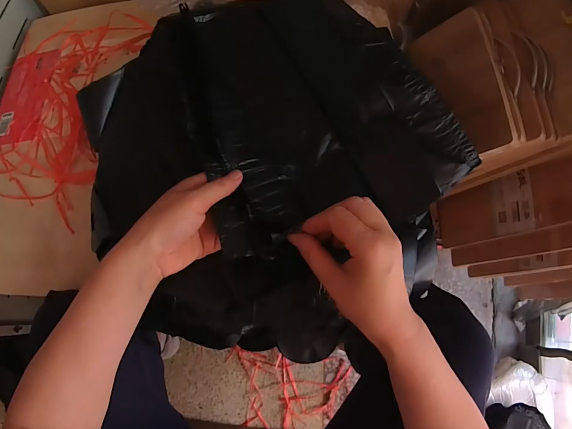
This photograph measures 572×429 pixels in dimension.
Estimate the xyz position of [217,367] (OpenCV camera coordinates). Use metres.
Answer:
(-0.156, 0.338, 0.762)

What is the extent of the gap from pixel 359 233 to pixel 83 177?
1.272 feet

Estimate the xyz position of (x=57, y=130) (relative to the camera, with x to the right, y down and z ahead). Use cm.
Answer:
(-33.1, -13.3, 45.5)

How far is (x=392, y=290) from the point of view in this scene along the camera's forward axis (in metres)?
0.278

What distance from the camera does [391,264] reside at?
10.86 inches

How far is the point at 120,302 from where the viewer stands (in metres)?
0.284

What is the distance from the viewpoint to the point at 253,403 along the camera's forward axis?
752mm

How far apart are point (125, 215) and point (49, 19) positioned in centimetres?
51.6

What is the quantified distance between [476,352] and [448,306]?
0.082 meters

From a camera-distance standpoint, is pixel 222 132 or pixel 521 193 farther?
pixel 521 193

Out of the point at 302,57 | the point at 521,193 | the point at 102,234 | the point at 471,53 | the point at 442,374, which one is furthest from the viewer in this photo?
the point at 521,193

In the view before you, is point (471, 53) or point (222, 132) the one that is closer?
point (222, 132)

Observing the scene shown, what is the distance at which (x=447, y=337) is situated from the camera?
38.0cm

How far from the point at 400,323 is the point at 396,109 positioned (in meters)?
0.226

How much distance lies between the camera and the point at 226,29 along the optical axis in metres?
0.416

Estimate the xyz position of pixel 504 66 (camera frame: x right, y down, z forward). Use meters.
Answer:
(0.317, -0.228, 0.443)

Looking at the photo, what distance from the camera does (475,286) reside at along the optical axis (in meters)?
0.883

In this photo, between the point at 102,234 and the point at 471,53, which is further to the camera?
the point at 471,53

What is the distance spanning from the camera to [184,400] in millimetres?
742

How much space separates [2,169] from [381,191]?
1.754 feet

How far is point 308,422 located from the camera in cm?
75.2

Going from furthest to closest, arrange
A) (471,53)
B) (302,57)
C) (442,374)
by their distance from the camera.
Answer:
(471,53), (302,57), (442,374)

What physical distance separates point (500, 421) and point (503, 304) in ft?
1.700
